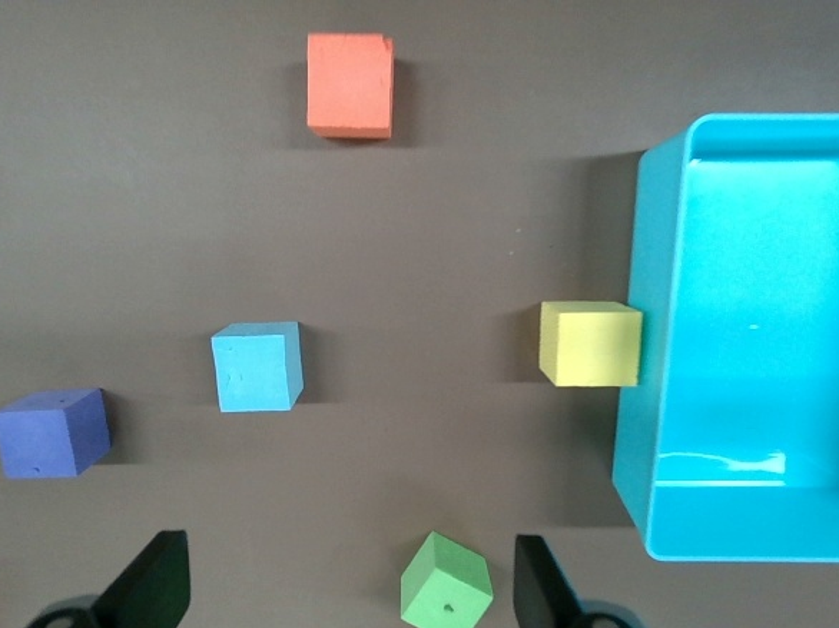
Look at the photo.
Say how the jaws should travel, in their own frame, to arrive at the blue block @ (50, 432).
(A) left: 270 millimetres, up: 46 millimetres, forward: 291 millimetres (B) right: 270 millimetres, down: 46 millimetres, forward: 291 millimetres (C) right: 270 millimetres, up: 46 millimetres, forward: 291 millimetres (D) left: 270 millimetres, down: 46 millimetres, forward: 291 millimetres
D
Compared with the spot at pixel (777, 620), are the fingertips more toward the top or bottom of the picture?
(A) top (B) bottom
A
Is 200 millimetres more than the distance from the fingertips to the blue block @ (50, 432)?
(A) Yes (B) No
B
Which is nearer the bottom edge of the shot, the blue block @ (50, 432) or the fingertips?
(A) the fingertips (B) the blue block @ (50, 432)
A
